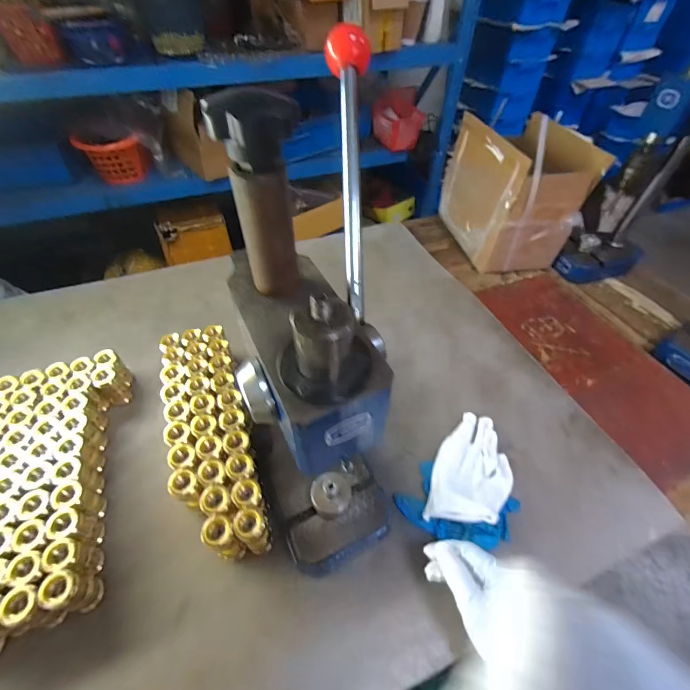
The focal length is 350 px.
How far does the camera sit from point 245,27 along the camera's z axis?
4.115ft

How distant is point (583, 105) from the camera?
1.713m

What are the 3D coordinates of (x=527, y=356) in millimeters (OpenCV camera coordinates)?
(319, 19, 610)

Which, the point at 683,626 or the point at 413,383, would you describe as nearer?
the point at 413,383

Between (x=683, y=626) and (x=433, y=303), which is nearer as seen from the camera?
(x=433, y=303)

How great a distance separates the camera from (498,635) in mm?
313

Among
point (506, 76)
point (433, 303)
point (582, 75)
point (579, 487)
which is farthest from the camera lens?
point (582, 75)

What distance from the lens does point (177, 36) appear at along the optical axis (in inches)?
35.30

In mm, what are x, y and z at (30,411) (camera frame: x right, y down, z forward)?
(-419, 88, 464)

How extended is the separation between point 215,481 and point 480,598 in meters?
0.300

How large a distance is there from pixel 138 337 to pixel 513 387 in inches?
25.97

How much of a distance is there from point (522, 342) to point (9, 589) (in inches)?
29.82

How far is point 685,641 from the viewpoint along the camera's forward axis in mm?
797

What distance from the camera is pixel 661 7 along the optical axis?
1.489m

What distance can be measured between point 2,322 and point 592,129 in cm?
238.8

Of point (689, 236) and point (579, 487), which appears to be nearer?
point (579, 487)

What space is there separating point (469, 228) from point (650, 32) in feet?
5.679

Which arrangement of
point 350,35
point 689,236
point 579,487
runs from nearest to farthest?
point 350,35
point 579,487
point 689,236

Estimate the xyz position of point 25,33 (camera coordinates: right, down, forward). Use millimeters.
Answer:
(-762, -742, 831)

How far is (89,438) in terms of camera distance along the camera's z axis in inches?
18.42

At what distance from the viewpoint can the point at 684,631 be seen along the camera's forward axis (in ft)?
2.671

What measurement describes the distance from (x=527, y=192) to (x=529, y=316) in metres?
0.231

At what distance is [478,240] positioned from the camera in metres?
0.784
